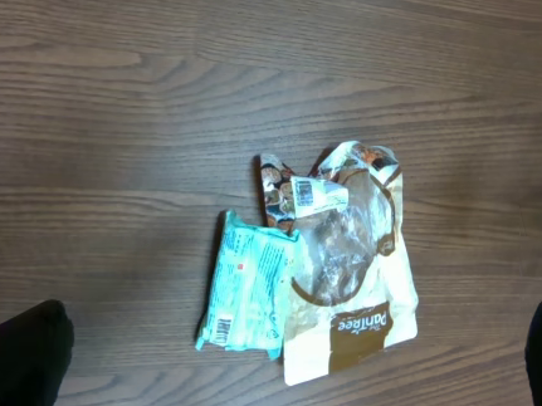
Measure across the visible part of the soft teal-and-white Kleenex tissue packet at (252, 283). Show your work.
Actual span ≈ 11.3 cm
Endpoints: (238, 350), (265, 228)
Apparent span = √((265 - 238)² + (350 - 228)²) = 125 px
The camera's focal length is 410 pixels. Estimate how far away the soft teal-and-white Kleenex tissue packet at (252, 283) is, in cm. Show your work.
Distance from the camera = focal length · actual span / apparent span = 410 · 11.3 / 125 = 37.1 cm
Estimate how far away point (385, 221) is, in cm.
40.2
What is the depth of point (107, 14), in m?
0.35
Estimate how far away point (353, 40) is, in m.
0.42
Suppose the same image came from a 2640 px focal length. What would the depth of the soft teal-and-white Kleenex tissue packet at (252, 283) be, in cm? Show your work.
Distance from the camera = focal length · actual span / apparent span = 2640 · 11.3 / 125 = 238.7 cm
